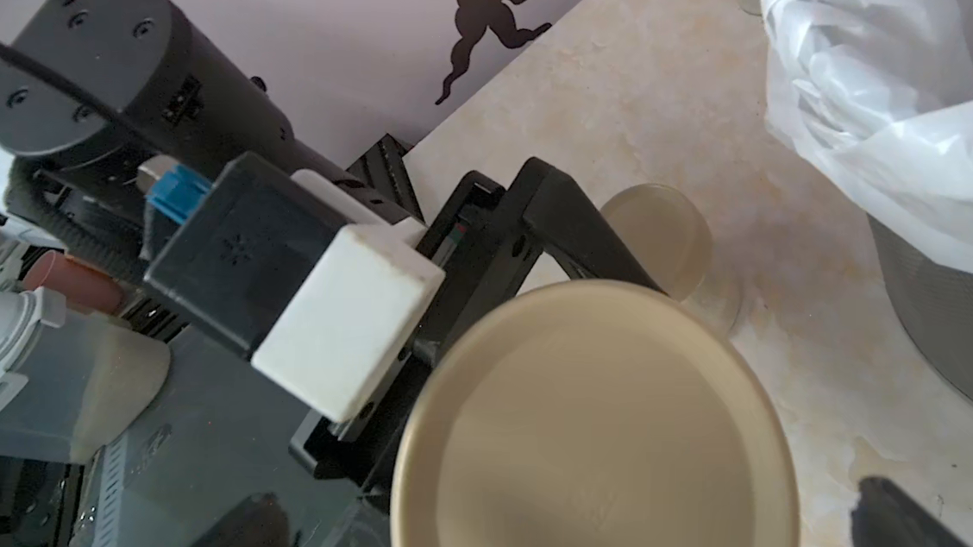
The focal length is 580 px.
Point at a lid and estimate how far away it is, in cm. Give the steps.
Position in the image: (597, 499)
Endpoints: (392, 502), (798, 502)
Apparent size = 798 − 392 = 406 px
Actual size ≈ 7.9 cm
Depth = focal length × actual size ÷ apparent size = 580 × 7.9 ÷ 406 = 11.3 cm
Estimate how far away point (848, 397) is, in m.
0.385
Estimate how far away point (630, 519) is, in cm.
11.4
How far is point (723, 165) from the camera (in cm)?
51.8
